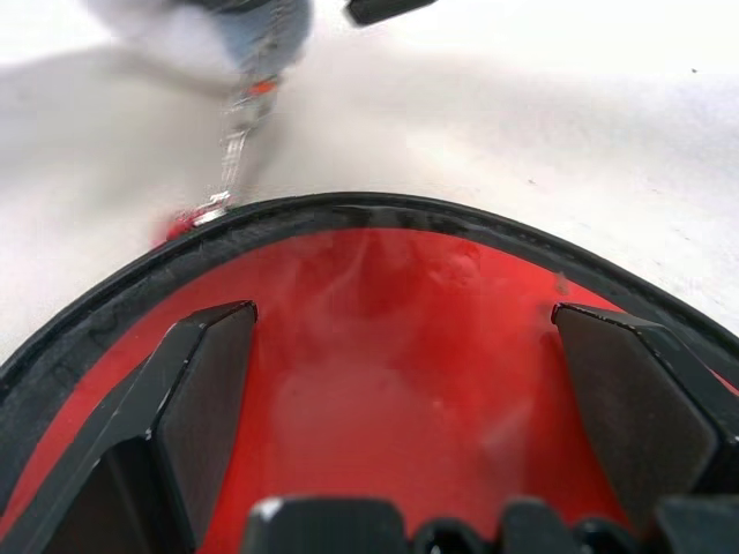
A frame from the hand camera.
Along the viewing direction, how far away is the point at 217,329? 80 millimeters
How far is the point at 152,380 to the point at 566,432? 78 millimeters
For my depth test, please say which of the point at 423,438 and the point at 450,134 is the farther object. the point at 450,134
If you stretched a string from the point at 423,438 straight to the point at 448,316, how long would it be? 29 millimeters
